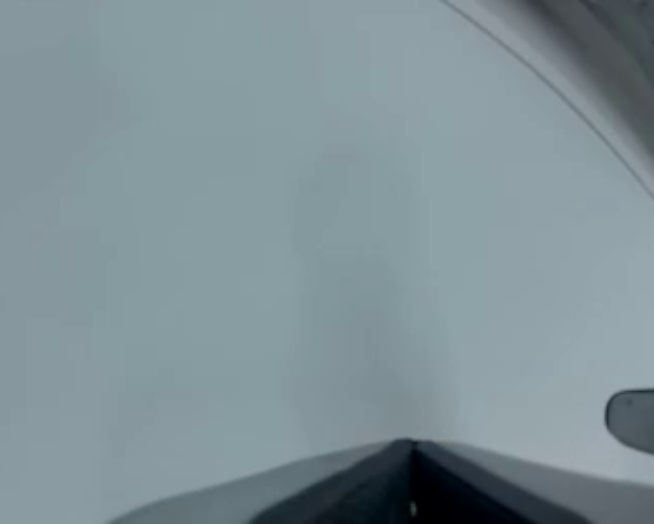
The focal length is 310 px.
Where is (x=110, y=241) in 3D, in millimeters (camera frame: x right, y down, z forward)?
(-306, -33, 415)

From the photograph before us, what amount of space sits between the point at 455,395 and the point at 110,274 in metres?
0.614

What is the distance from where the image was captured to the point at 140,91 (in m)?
0.469

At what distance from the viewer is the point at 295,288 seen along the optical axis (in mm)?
486

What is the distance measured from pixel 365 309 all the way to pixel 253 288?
0.183 meters

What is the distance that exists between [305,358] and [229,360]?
11.2 centimetres

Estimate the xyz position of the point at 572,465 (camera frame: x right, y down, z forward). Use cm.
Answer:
(67.3, 58.3, 59.2)

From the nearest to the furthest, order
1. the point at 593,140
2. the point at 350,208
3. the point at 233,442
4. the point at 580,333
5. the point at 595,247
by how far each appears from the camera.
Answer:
the point at 233,442
the point at 350,208
the point at 580,333
the point at 595,247
the point at 593,140

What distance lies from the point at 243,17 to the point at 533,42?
1.272m

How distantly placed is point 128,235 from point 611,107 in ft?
7.779

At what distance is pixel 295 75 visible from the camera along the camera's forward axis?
569mm

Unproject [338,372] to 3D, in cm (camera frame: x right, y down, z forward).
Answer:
(1.4, 17.6, 47.7)

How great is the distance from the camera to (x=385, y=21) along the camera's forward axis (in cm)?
69.7

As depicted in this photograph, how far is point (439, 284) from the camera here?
1.894 ft

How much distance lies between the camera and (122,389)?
0.379m

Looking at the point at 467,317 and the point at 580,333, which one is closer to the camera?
the point at 467,317

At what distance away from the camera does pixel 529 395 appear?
59.6 cm

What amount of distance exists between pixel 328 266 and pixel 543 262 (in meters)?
0.617

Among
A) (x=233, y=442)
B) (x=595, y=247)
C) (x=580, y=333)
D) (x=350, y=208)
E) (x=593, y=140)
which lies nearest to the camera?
(x=233, y=442)

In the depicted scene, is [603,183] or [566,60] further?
[566,60]

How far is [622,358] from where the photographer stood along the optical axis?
2.564 ft

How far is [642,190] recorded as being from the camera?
121.5 centimetres

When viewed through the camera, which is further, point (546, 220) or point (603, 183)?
point (603, 183)
